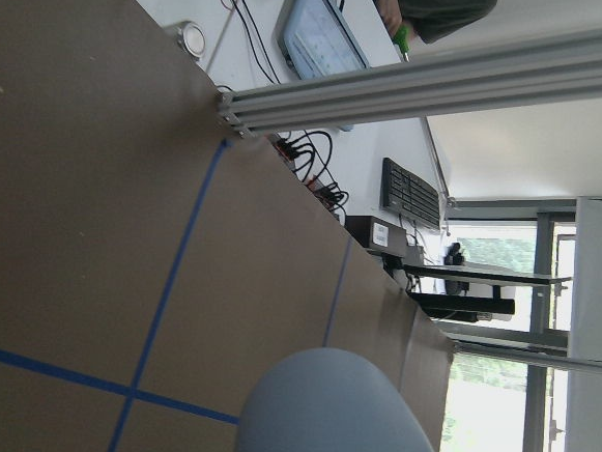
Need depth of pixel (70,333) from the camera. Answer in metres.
0.499 m
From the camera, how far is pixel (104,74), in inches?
20.7 in
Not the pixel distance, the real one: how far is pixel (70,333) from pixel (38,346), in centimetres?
3.4 cm
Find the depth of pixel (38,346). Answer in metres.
0.471 m
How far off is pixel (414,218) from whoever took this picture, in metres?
1.487 m
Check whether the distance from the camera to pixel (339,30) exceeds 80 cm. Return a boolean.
true
